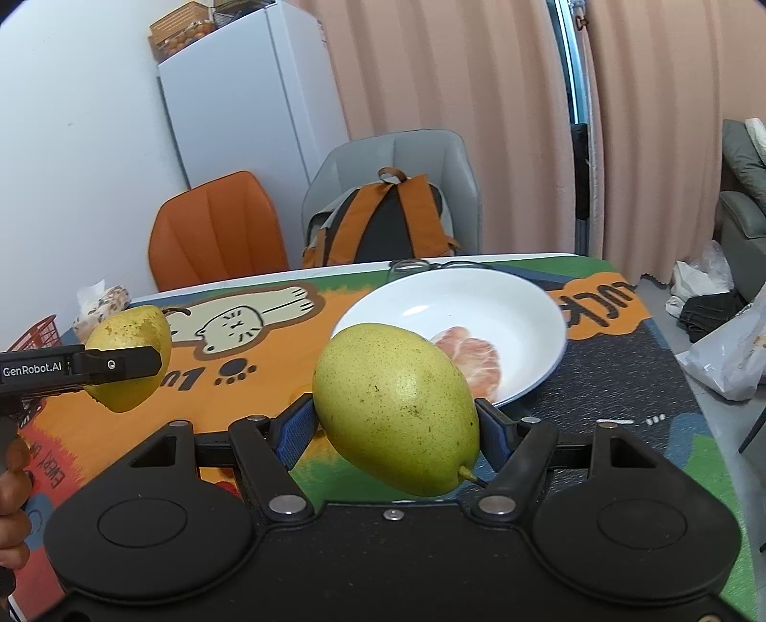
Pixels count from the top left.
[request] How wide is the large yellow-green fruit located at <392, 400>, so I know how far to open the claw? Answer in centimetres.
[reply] Around 6.4 centimetres, I'd say.
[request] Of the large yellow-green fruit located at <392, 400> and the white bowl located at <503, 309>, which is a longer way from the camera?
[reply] The white bowl.
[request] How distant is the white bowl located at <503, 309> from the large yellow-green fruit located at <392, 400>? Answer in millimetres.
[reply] Straight line: 260 millimetres.
